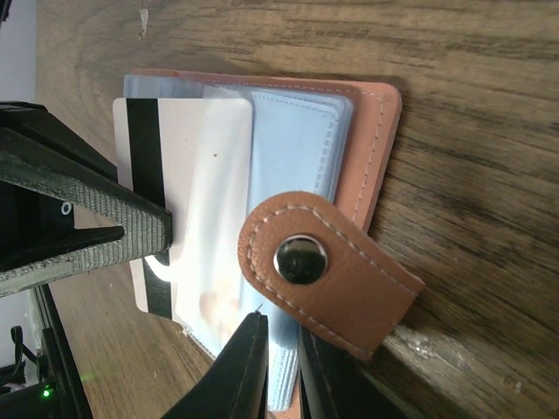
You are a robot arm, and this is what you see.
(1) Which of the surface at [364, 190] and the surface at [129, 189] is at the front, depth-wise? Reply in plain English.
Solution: the surface at [364, 190]
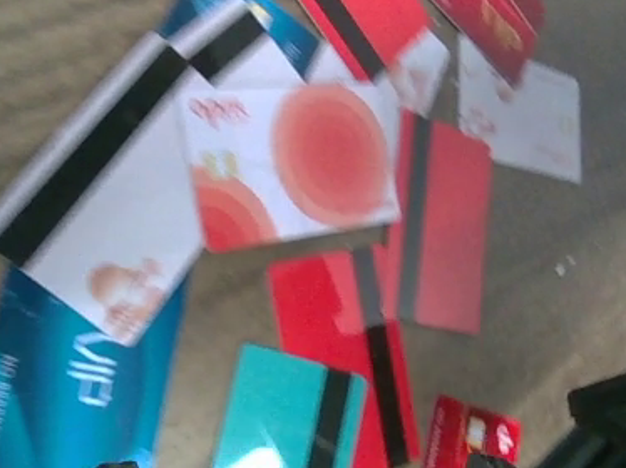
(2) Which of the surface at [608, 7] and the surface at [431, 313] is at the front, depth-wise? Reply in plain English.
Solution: the surface at [431, 313]
